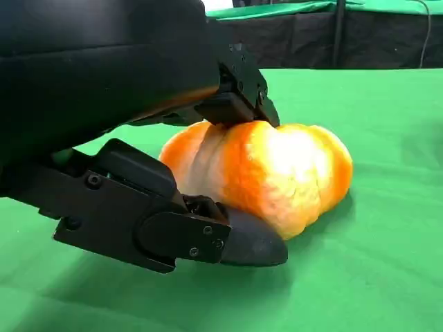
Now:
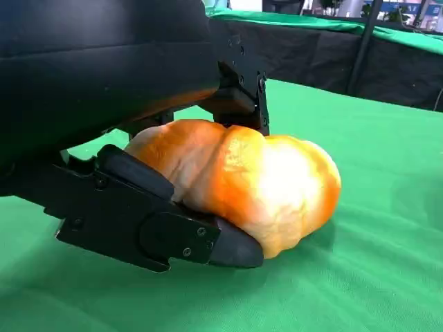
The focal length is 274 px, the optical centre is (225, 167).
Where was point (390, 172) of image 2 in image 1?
[392, 130]
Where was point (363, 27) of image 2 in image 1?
[335, 3]
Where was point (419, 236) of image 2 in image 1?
[433, 179]
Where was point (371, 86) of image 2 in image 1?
[354, 58]
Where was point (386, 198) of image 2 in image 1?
[395, 153]
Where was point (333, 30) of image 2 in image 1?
[306, 12]
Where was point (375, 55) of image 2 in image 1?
[352, 27]
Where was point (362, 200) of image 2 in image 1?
[373, 158]
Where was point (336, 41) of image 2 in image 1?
[312, 22]
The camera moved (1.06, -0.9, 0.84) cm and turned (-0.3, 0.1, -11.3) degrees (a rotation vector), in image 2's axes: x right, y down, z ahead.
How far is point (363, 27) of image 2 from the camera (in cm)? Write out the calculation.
In image 1: (335, 3)
Lens distortion: small
With the camera's turn undone = (335, 3) rotated by (0.3, -0.1, 11.3) degrees = (365, 26)
Parallax in x = 365 - 363 = 2 px, too small to triangulate
Depth: about 76.9 cm
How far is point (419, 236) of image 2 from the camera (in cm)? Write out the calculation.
In image 1: (433, 179)
Lens distortion: too large to triangulate
Depth: about 15.4 cm
